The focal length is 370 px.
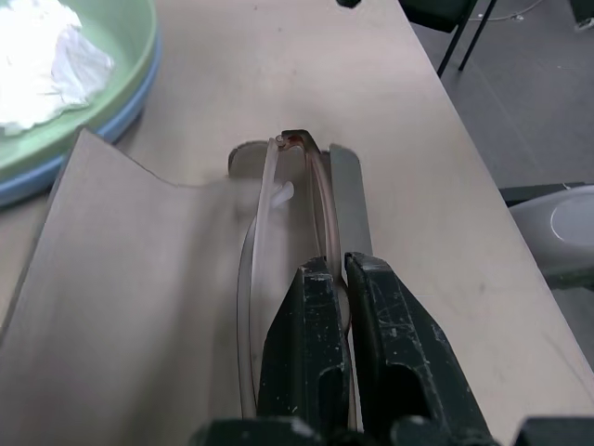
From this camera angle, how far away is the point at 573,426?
0.161ft

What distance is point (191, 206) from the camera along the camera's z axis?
6.19 inches

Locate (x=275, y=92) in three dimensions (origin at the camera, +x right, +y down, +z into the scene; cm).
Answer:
(-1.3, -7.3, 20.0)

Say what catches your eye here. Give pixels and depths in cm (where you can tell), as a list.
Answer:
- glasses (315,200)
- open grey case (139,279): 13.6 cm

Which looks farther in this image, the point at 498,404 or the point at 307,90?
the point at 307,90

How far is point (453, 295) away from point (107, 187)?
5.68 inches

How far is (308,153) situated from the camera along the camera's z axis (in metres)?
0.14

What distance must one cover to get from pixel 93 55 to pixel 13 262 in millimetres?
108

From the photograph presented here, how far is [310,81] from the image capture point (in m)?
0.21

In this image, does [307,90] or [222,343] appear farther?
[307,90]

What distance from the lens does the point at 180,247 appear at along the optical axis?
5.85 inches

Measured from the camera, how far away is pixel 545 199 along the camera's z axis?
355mm

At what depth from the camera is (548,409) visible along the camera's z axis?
0.433ft

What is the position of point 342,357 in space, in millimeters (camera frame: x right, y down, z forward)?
(8, 22, 63)

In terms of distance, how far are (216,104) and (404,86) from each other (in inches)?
4.27

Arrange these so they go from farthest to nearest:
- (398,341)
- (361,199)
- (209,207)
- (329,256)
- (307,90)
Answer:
(307,90) → (209,207) → (361,199) → (329,256) → (398,341)

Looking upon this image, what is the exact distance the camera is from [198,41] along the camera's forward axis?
21.4 centimetres

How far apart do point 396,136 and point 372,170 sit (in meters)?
0.03
